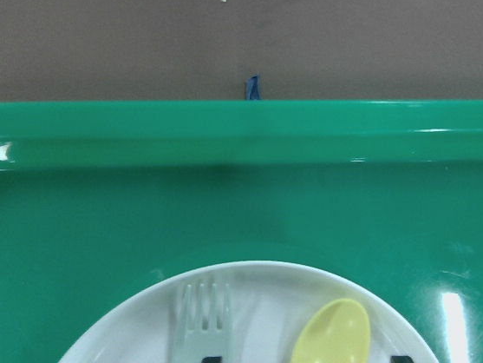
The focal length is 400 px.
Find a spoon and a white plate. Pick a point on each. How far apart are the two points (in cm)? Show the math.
Spoon: at (336, 334), depth ≈ 17.4 cm
White plate: at (276, 295), depth ≈ 18.0 cm
Gap in the image plane ≈ 3.0 cm
Depth gap = 18.0 - 17.4 = 0.6 cm
Straight-line distance = √(gap in the image plane² + depth gap²) = √(3.0² + 0.6²) = 3.1 cm
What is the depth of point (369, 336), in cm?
18.0
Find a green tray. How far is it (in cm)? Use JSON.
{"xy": [420, 201], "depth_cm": 19.5}
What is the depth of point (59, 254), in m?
0.175
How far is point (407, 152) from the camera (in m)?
0.188
